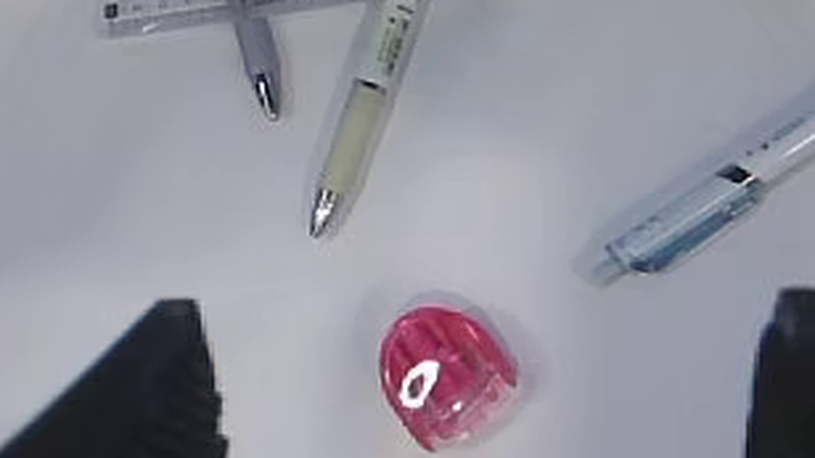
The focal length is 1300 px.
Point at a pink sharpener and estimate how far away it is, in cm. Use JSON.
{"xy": [443, 382], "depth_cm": 40.4}
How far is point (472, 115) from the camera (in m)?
0.45
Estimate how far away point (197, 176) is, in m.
0.46
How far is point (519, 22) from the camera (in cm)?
45.2
